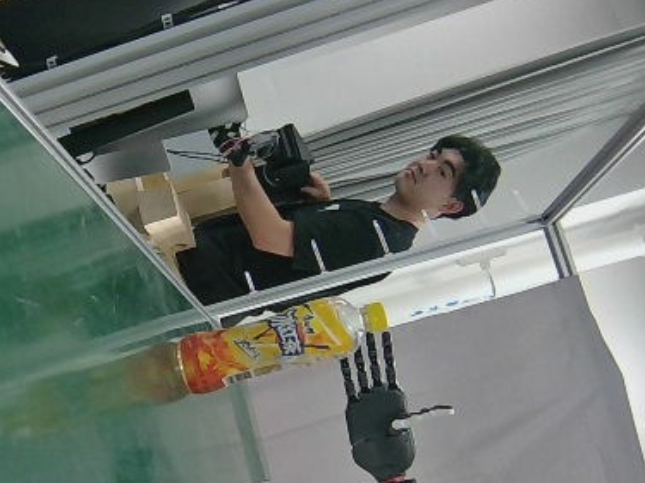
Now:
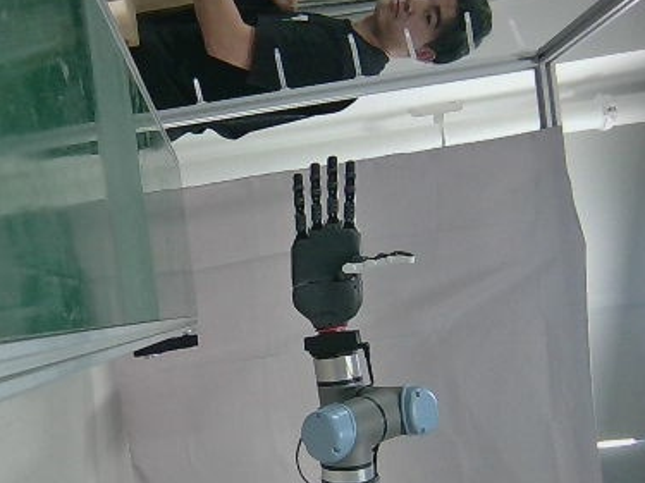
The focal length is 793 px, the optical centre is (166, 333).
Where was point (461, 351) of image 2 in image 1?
out of view
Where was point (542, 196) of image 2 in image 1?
[573, 337]
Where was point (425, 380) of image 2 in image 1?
out of view
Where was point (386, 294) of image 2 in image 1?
[443, 442]
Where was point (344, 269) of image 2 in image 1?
[394, 425]
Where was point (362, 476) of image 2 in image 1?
out of view
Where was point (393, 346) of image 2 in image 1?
out of view
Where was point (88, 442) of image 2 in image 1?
out of view
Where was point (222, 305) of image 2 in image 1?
[294, 466]
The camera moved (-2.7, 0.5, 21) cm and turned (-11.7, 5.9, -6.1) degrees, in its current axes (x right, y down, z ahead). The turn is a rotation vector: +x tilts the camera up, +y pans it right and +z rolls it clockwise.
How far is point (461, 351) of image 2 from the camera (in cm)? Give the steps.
In image 1: out of view, so can't triangulate
Depth ≈ 156.3 cm
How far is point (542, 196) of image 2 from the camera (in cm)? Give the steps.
In image 1: (573, 337)
Lens distortion: small
With the camera's turn undone = (573, 337) rotated by (11.7, -5.9, 6.1) degrees = (485, 215)
Parallax in x = 485 - 542 = -57 px
Pixels from centre = 485 - 166 = 319 px
Depth = (focal length · move right - pixels from centre · move ahead) / parallax = (793 · (-2.7) - 319 · 21) / (-57) = (-2141.1 - 6699) / (-57) = -8840.1 / (-57) = 155.1 cm
